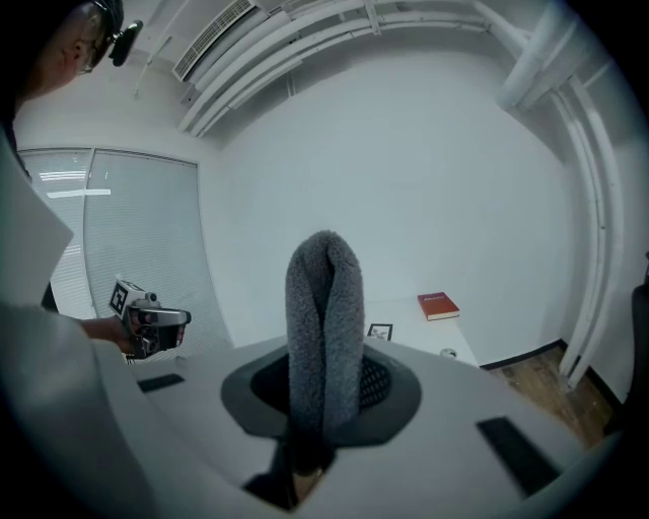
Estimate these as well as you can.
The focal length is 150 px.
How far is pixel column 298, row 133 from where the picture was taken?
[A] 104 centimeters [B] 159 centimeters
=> [A]
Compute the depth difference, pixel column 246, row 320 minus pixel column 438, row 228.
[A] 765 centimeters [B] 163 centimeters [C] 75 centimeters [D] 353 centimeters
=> [C]
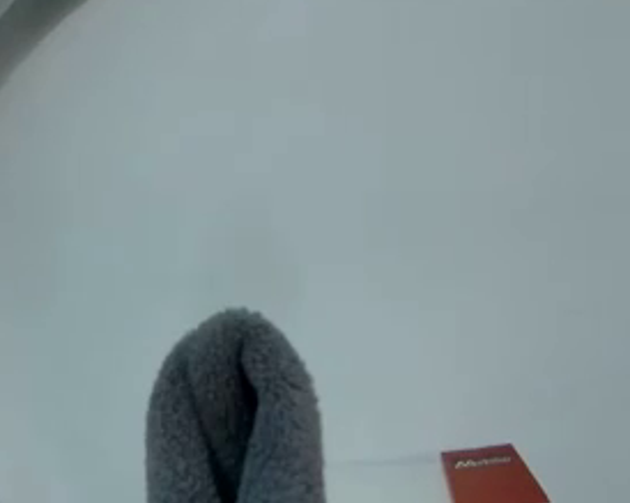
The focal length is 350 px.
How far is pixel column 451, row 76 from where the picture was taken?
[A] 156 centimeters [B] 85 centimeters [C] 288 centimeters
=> [B]
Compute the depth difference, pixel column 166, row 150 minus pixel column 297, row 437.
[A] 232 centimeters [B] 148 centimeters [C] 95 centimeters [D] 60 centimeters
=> [C]
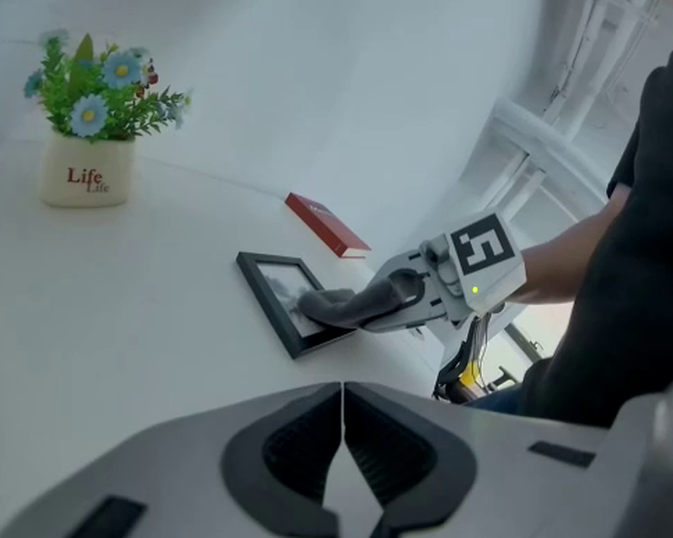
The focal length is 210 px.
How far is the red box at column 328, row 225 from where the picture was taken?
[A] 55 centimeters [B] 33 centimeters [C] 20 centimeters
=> [A]
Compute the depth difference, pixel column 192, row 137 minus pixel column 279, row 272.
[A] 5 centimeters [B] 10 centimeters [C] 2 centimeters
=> [A]
